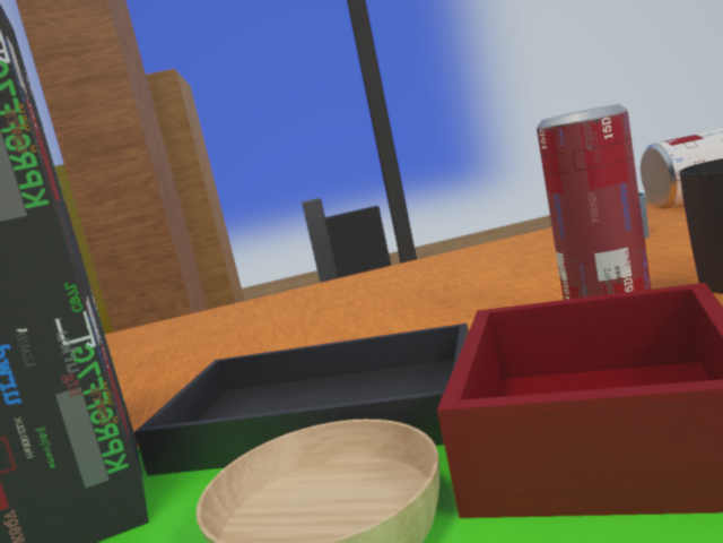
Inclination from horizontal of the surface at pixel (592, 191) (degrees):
90
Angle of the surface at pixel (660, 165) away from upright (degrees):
1
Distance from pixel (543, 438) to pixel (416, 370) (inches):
6.8
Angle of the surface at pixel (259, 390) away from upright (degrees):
88
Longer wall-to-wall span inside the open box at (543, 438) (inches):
4.2
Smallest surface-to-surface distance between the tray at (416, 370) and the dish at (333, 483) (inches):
0.4
